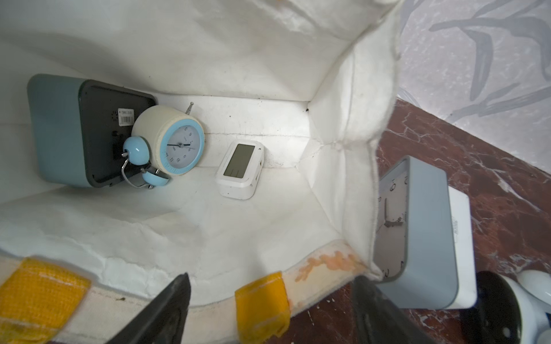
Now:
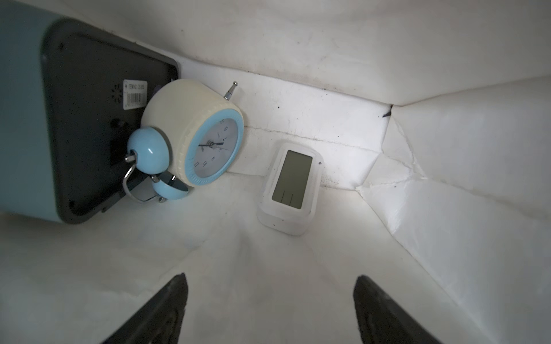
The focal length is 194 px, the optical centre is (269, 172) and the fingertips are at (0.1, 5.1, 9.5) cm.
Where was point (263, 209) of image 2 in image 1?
[217, 181]
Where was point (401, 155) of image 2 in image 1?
[315, 134]
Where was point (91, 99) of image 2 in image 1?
[102, 120]
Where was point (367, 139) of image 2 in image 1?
[299, 129]
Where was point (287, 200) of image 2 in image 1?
[234, 174]
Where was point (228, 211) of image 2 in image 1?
[198, 190]
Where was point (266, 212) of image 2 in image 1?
[219, 183]
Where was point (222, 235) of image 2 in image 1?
[193, 204]
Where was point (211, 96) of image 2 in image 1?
[175, 112]
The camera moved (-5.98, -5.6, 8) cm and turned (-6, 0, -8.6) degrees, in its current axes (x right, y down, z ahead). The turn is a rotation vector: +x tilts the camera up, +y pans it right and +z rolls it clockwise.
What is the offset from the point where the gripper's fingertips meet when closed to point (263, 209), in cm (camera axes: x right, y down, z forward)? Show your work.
In image 1: (217, 181)
Lens distortion: small
Without the rotation = (217, 181) rotated by (6, 0, 8.6) degrees = (218, 153)
Shift in y = 153 - 209 = -56 px
Pixels from centre = 153 - 172 = -19 px
Depth = (focal length * move down - pixels from centre * move ahead) / shift = (194 * (-5.6) - (-19) * 8) / (-56) = (-1086.4 - (-152)) / (-56) = -934.4 / (-56) = 16.7 cm
Right of the camera: about -0.5 cm
Down from the camera: about 2.9 cm
From the fingertips = (right, down, depth) - fingertips = (-0.5, 2.9, 16.7) - (0.1, 5.1, 9.5) = (-0.6, -2.2, 7.2) cm
Would closing now pinch that exact spot? no
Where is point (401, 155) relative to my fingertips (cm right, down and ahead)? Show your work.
In image 1: (315, 134)
Lens distortion: small
Without the rotation = (315, 134) rotated by (6, 0, 8.6) degrees = (323, 120)
Shift in x = 323 - 401 = -78 px
Pixels from centre = 323 - 269 = 54 px
Depth = (focal length * move right - pixels from centre * move ahead) / shift = (194 * (-5.98) - 54 * 8) / (-78) = (-1160.12 - 432) / (-78) = -1592.12 / (-78) = 20.4 cm
Right of the camera = (x - centre x) * depth / focal length = (401 - 269) * 20.4 / 194 = 13.9 cm
Down from the camera = (y - centre y) * depth / focal length = (155 - 172) * 20.4 / 194 = -1.8 cm
From the fingertips = (right, down, depth) - fingertips = (13.9, -1.8, 20.4) - (0.1, 5.1, 9.5) = (13.8, -6.9, 10.9) cm
Would closing now pinch that exact spot? no
